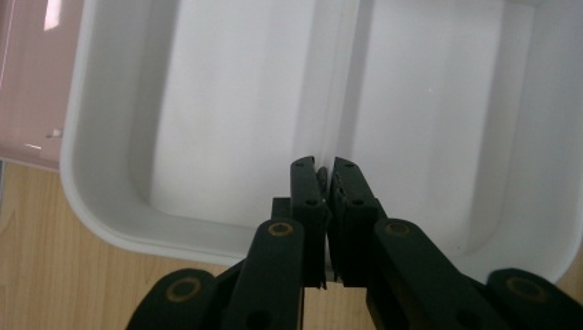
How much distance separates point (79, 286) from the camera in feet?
1.066

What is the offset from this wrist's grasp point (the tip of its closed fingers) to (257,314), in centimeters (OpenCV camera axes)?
(-1.5, 1.8, -6.2)

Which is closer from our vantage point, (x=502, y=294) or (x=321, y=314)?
(x=502, y=294)

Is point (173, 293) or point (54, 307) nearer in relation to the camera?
point (173, 293)

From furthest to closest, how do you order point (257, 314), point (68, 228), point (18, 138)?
point (68, 228), point (18, 138), point (257, 314)

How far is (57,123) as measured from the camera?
271 mm

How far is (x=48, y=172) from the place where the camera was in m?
0.328

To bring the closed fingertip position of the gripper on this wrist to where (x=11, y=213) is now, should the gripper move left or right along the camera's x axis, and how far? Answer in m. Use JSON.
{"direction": "left", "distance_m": 0.326}

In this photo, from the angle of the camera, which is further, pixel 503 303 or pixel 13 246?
pixel 13 246

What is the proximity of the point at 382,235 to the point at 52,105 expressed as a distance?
319mm

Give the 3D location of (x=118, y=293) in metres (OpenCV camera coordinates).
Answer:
(-0.186, 0.138, 0.319)

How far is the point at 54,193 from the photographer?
328 millimetres

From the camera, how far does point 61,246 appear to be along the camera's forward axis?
327 mm

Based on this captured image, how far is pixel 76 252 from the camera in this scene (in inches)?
12.80

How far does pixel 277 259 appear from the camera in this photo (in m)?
0.065

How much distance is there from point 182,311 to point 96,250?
33.8cm

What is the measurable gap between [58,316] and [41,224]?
104mm

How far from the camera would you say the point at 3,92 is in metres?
0.272

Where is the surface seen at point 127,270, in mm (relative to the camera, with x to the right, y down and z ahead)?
(-177, 112, 318)

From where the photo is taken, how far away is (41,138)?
271 mm

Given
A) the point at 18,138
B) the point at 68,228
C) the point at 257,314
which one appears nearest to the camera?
the point at 257,314

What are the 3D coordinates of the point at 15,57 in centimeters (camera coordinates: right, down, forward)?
(-25.2, -9.9, 27.1)

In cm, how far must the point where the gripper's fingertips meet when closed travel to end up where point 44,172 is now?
35.7

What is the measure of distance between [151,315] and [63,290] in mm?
375

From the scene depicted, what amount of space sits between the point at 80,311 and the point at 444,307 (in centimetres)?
40.0

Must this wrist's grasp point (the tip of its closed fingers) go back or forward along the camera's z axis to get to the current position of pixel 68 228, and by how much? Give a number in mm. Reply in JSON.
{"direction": "forward", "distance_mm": 213}

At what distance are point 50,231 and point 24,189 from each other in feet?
0.187
